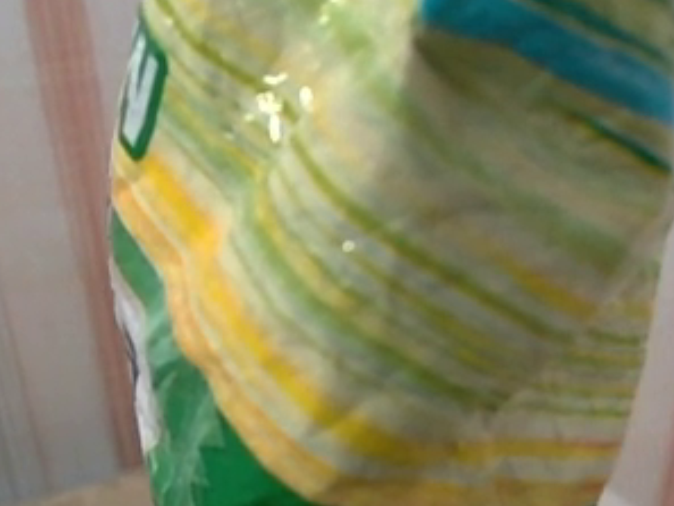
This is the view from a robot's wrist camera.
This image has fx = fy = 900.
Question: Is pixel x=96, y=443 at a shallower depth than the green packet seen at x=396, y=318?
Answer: No.

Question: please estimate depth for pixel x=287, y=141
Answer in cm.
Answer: 6.5

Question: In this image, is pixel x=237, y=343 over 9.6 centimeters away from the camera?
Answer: No.

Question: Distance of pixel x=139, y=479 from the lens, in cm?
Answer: 64.9

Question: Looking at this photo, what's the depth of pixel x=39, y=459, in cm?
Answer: 70.0

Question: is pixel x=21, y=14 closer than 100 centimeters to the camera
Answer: Yes.

